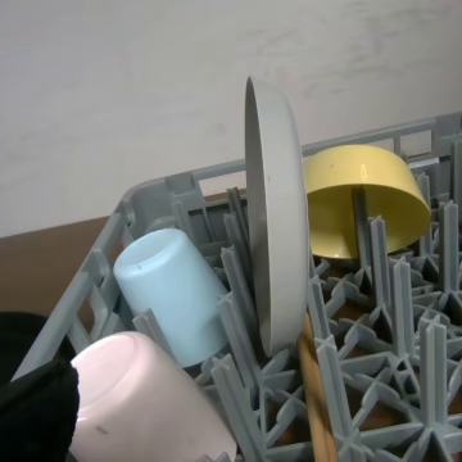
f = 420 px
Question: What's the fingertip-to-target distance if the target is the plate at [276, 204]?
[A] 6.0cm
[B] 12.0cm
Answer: [B] 12.0cm

